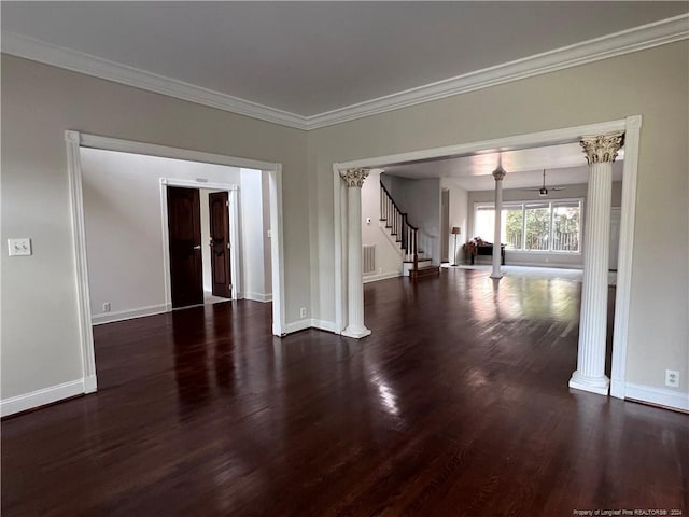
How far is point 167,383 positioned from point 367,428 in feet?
6.31

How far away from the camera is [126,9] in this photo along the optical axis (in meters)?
2.43

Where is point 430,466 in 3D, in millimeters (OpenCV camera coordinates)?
(492, 1198, 2250)

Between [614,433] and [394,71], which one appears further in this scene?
[394,71]

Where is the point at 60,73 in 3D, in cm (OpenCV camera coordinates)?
(-220, -143, 303)

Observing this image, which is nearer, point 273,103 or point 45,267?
point 45,267

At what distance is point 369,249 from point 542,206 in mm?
6988

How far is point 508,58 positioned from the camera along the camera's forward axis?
320cm

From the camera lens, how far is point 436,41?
2898mm

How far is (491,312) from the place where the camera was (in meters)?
6.07

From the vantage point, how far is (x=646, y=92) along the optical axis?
2.84 meters

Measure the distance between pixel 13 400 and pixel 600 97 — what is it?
500cm

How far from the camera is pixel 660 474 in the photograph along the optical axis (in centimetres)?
217

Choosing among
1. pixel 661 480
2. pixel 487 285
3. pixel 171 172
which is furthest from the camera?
pixel 487 285

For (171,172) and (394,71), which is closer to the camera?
(394,71)

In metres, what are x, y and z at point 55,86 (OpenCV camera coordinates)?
(-2.22, -1.32, 3.01)

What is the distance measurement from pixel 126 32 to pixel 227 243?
503 centimetres

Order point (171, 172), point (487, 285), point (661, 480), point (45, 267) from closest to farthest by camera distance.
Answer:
point (661, 480) → point (45, 267) → point (171, 172) → point (487, 285)

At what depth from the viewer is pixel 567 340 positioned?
180 inches

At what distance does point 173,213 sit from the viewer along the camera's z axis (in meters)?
6.66

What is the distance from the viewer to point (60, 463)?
7.64 feet

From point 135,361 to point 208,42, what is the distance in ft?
10.3

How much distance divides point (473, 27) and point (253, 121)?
2584 millimetres
